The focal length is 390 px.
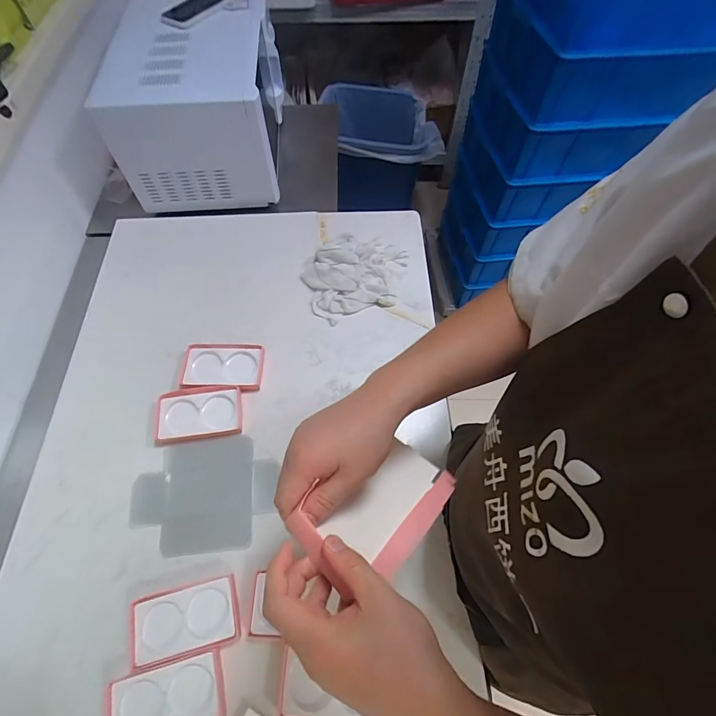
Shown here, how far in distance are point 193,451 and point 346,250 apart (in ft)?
1.614

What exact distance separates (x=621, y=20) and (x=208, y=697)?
4.398 ft

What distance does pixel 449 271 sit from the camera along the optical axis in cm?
148.2

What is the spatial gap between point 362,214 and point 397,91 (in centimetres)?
89.7

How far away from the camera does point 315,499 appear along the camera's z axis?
0.328 metres

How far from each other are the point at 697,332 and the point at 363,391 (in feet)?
0.788

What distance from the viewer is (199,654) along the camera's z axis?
1.691 ft

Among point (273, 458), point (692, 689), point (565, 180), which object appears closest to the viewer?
point (692, 689)

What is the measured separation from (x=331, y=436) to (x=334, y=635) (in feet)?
0.469

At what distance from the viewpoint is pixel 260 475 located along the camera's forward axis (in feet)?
2.109

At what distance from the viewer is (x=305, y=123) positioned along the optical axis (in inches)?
43.59

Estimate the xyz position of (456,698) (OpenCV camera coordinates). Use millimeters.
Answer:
(59, 207, 235)

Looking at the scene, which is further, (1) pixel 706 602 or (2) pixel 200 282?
(2) pixel 200 282

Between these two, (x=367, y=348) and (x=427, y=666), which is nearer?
(x=427, y=666)

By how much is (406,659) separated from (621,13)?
111.2 cm

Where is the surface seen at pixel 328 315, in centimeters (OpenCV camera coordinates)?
(-6.3, -8.5, 78.9)

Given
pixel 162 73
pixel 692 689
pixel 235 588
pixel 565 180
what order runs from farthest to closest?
pixel 565 180, pixel 162 73, pixel 235 588, pixel 692 689

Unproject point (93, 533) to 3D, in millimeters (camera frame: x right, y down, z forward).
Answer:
(-418, 275, 597)

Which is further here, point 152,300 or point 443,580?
point 152,300

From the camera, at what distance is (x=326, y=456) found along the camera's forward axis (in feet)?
1.086

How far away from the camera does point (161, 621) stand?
52.9 cm

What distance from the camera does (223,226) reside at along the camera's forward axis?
2.920ft

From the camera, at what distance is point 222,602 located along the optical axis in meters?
0.547
